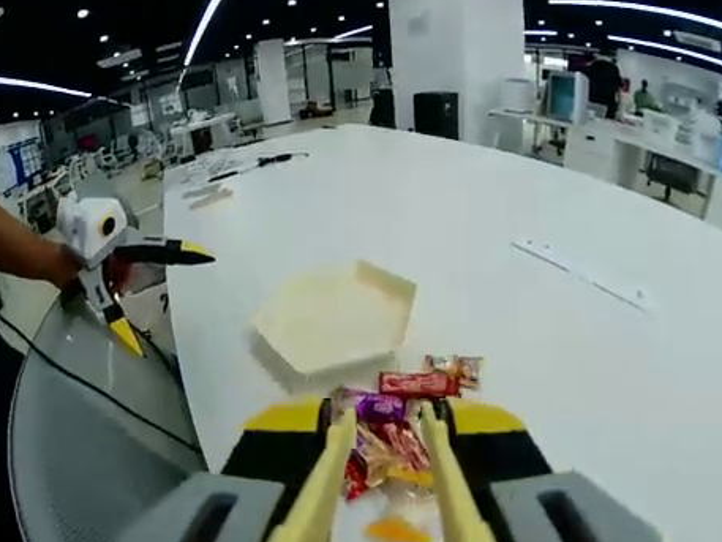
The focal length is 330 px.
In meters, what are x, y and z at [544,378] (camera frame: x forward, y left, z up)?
(0.319, -0.203, -0.124)

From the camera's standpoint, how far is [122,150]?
5118 mm

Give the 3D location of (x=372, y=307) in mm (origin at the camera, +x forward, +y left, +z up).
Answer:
(454, -15, -50)

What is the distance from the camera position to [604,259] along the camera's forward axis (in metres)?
0.489

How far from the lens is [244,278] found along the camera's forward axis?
1.822 feet

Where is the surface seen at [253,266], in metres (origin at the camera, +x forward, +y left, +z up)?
(0.590, 0.198, 0.007)

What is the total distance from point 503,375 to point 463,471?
0.306 metres

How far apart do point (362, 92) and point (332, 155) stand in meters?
5.399

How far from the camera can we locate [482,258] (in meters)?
0.541

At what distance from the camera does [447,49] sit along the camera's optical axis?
248.0cm

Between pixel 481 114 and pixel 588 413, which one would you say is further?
pixel 481 114

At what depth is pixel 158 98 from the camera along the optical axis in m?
5.067

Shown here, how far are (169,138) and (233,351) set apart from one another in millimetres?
6350

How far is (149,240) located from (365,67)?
6.473 meters

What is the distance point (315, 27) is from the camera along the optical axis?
5092 mm

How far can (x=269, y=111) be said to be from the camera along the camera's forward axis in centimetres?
575.6

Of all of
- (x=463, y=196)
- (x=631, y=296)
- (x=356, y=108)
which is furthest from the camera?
(x=356, y=108)

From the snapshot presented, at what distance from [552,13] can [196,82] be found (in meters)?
6.854

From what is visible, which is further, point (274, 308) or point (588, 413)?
point (274, 308)

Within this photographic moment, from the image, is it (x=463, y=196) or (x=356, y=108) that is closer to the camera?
(x=463, y=196)

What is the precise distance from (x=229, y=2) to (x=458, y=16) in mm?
3523

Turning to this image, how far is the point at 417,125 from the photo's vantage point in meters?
2.832

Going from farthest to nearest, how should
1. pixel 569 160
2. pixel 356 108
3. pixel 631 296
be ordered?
pixel 356 108
pixel 569 160
pixel 631 296
